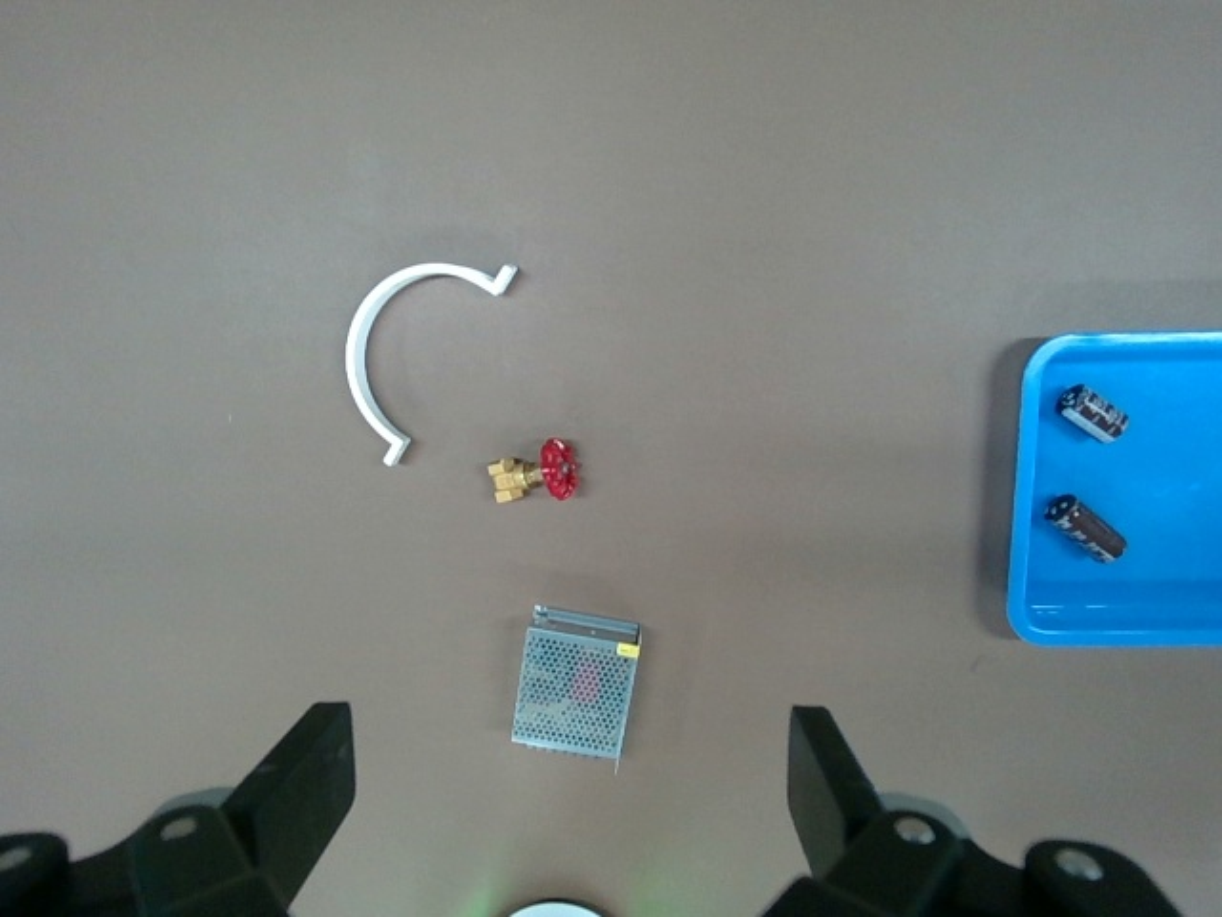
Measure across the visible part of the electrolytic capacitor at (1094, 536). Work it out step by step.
True size ≈ 6.9 cm
Opposite edges: (1053, 501), (1119, 557)
Apparent size = √((1119 - 1053)² + (557 - 501)²) = 87 px
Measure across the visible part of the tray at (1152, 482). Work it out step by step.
True size ≈ 26.2 cm
Opposite edges: (1115, 333), (1115, 644)
Apparent size = 644 - 333 = 311 px
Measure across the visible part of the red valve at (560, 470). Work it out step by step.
True size ≈ 4.9 cm
Opposite edges: (560, 440), (560, 499)
Apparent size = 499 - 440 = 59 px
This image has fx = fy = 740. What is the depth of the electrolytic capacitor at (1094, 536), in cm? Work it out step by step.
Distance = focal length · true size / apparent size = 740 · 6.9 / 87 = 58.7 cm
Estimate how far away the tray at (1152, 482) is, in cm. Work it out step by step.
Distance = focal length · true size / apparent size = 740 · 26.2 / 311 = 62.3 cm
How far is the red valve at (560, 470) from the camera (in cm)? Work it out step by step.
Distance = focal length · true size / apparent size = 740 · 4.9 / 59 = 61.5 cm
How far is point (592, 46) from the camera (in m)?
0.596
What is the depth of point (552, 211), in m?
0.619
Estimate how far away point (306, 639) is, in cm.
69.0
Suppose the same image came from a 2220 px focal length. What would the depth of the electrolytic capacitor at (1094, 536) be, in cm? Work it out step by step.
Distance = focal length · true size / apparent size = 2220 · 6.9 / 87 = 176.1 cm
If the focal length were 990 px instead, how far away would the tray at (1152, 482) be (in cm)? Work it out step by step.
Distance = focal length · true size / apparent size = 990 · 26.2 / 311 = 83.4 cm
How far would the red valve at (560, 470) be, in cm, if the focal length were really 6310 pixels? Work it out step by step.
Distance = focal length · true size / apparent size = 6310 · 4.9 / 59 = 524.1 cm
